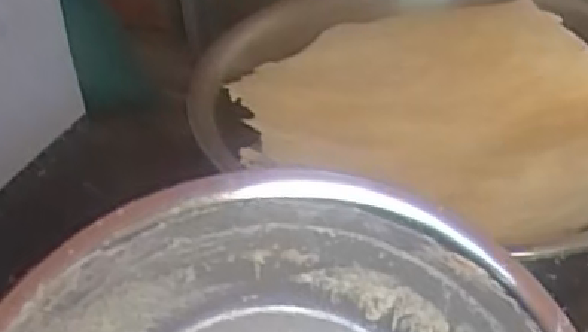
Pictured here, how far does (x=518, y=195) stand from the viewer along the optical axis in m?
0.94

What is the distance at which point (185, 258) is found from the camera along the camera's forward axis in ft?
2.65

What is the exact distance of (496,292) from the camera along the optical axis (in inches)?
29.88

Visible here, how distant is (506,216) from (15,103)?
2.479ft

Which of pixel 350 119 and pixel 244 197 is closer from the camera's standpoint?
pixel 244 197

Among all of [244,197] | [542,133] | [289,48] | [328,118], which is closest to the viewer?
[244,197]

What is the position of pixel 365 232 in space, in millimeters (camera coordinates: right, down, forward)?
(69, 65, 806)

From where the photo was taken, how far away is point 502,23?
120.6 cm

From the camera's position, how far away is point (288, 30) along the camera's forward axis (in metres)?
1.24

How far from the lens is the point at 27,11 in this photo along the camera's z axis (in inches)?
49.96

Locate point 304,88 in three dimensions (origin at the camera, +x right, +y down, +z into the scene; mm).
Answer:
(15, -107, 1157)

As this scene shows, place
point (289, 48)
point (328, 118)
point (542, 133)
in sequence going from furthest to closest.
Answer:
1. point (289, 48)
2. point (328, 118)
3. point (542, 133)

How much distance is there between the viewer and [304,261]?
2.811 feet

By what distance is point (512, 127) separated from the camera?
3.571 ft

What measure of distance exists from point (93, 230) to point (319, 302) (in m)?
0.28

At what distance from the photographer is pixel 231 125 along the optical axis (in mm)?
1123

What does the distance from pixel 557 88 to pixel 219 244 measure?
541 mm

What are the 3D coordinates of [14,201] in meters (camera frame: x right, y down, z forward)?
(-0.435, 0.056, 1.371)

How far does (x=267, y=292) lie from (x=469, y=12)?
604 mm

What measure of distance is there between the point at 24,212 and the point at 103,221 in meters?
0.71

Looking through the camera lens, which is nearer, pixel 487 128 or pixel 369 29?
pixel 487 128

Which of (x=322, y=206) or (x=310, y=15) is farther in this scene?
(x=310, y=15)

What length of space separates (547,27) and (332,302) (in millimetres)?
575
